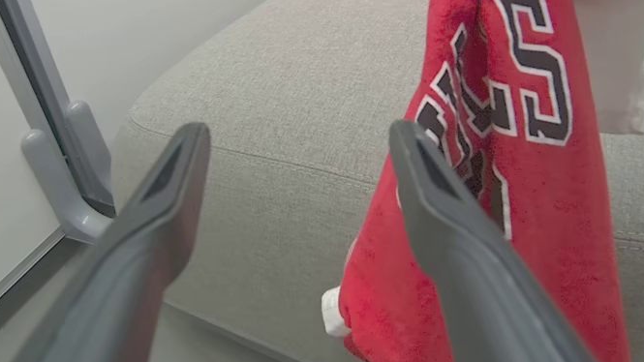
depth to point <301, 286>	16 inches
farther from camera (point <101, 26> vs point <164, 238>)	point <101, 26>
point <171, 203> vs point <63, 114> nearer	point <171, 203>
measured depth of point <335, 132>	15 inches
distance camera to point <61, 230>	29 inches
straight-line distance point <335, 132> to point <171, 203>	12 inches
